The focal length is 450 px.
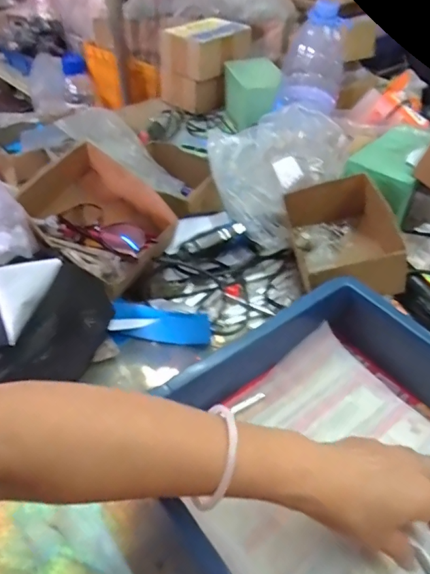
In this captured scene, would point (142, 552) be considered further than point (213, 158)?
No

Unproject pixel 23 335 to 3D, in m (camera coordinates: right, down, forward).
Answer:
(-0.170, 0.042, 0.401)

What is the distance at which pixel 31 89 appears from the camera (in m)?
1.438

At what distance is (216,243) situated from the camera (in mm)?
574

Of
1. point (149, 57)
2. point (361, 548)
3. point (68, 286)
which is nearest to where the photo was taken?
point (361, 548)

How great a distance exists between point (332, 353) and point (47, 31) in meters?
1.576

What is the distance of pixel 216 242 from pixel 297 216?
0.113 meters

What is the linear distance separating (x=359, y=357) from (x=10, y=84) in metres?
1.772

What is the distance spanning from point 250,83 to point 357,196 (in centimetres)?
37.1

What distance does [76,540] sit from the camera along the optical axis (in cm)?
37.0

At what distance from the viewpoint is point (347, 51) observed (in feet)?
3.129

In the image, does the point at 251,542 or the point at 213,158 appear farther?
the point at 213,158

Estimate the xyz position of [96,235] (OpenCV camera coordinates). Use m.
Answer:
(-0.136, -0.059, 0.518)

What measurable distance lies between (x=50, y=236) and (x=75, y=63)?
44.8cm

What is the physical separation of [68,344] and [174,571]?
0.730 feet

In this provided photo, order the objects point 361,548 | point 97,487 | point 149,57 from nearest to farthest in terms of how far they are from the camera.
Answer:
1. point 97,487
2. point 361,548
3. point 149,57

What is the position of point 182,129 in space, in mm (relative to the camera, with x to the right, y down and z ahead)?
(-65, -318, 917)

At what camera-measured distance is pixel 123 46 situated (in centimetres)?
124.4

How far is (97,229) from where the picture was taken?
0.517 m

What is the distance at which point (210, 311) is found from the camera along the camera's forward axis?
546 millimetres

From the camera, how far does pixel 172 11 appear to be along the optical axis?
1.210m

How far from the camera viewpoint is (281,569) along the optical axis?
0.360 m

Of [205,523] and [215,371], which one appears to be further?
[215,371]
